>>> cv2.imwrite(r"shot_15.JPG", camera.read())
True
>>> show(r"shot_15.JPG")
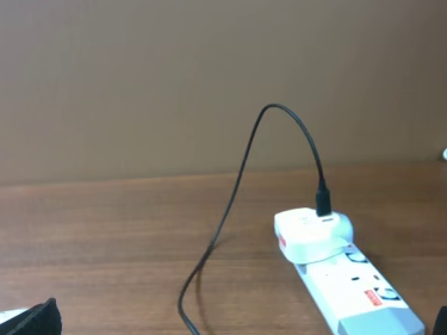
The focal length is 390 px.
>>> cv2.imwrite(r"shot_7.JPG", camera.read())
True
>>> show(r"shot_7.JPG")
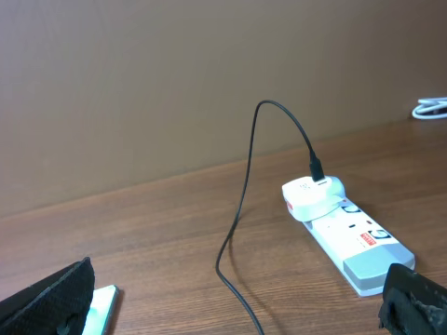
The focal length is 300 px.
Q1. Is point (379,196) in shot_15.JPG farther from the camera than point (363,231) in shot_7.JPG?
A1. yes

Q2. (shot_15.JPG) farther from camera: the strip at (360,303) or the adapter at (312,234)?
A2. the adapter

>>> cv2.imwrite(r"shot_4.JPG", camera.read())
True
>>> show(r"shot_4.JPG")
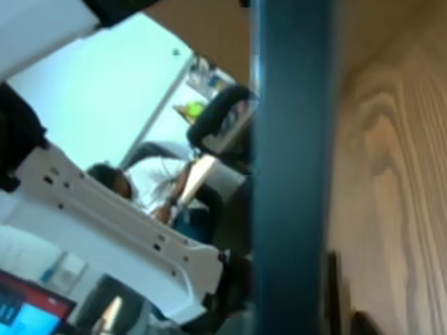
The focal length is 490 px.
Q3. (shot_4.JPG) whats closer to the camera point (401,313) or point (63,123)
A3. point (401,313)

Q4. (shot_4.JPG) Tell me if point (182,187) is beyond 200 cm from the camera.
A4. yes

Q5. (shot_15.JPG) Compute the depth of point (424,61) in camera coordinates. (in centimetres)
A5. 56 cm

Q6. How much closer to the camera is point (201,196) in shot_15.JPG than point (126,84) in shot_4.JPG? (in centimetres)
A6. 225 cm

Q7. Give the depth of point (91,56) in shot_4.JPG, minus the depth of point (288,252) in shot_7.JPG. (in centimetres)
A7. 240 cm

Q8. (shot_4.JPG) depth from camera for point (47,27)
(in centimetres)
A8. 28 cm

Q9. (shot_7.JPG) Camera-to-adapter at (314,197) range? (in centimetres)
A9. 35 cm

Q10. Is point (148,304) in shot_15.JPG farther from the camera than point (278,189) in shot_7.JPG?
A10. no

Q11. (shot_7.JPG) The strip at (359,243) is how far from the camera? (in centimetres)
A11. 30 cm

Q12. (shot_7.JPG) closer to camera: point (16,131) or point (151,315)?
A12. point (151,315)

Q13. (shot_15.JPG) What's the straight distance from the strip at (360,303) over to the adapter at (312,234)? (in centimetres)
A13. 7 cm

